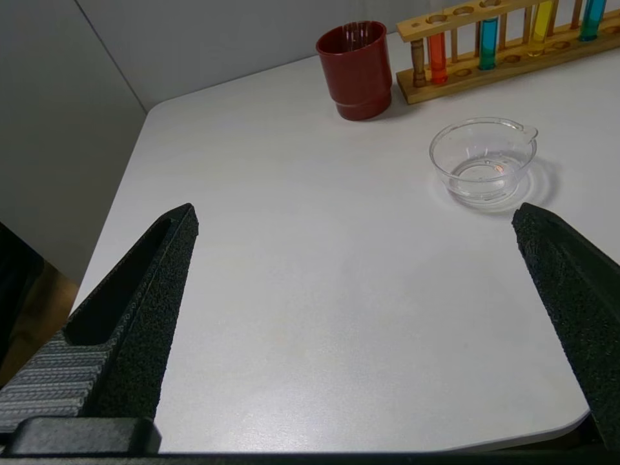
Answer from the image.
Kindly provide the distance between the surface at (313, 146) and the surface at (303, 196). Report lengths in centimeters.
Best guess: 8.2 cm.

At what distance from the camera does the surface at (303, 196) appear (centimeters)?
43.6 cm or so.

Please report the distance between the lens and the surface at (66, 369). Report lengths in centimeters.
7.2 cm or so.

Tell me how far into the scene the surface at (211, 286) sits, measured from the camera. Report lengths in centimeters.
Estimated at 38.9 cm.

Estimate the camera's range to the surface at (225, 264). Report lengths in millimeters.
It's about 403 mm away.

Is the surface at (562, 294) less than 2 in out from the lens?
Nope

